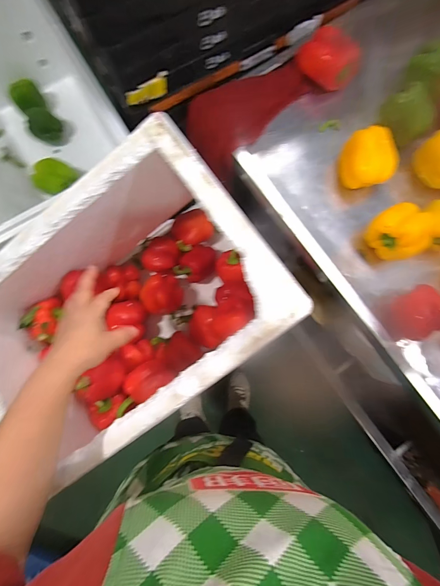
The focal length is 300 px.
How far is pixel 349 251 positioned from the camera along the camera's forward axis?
560 millimetres

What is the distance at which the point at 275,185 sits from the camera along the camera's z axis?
58.1cm

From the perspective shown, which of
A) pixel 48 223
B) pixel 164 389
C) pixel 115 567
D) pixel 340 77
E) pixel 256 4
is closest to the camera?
pixel 115 567

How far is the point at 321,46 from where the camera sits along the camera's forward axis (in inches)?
22.06

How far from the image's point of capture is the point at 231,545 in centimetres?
22.3

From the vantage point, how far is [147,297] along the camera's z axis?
684mm

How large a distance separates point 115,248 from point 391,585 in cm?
63.0

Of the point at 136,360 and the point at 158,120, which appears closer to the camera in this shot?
the point at 158,120

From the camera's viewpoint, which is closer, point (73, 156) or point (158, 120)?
point (158, 120)

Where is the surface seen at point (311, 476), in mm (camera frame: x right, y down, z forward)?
(390, 785, 1263)

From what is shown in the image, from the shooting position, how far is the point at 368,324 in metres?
0.529

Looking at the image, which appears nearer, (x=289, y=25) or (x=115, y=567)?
(x=115, y=567)

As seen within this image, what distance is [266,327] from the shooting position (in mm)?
372

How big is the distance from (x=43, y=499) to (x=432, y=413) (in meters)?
0.586

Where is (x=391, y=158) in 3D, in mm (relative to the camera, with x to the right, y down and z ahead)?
(310, -243, 534)

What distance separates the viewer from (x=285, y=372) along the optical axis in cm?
132.6

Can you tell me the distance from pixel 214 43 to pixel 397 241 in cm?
49.7

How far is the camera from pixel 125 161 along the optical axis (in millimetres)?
448

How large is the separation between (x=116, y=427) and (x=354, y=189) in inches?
23.06

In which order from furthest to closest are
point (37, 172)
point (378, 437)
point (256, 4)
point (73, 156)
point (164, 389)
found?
point (378, 437) → point (73, 156) → point (37, 172) → point (256, 4) → point (164, 389)

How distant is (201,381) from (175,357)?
0.261 m

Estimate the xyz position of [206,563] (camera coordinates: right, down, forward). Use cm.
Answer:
(-1.0, 19.0, 20.8)

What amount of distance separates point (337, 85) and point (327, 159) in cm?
16.1
